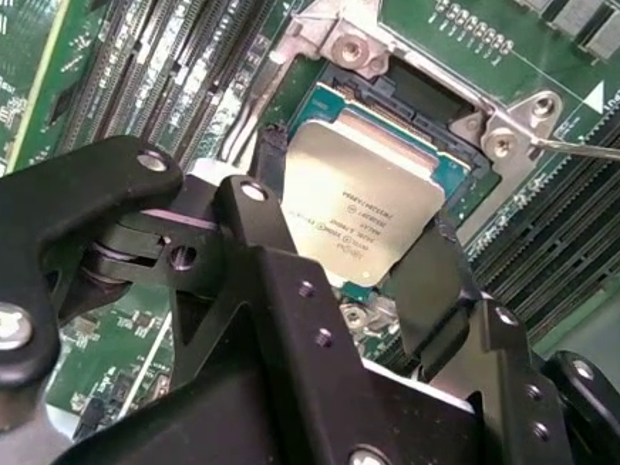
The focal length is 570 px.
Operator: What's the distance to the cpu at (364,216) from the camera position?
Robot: 14.9 cm.
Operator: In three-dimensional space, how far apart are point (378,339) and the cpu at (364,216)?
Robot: 5.9 cm.
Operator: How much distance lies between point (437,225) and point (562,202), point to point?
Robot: 4.0 cm.
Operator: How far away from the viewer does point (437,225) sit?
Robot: 14.7 cm.
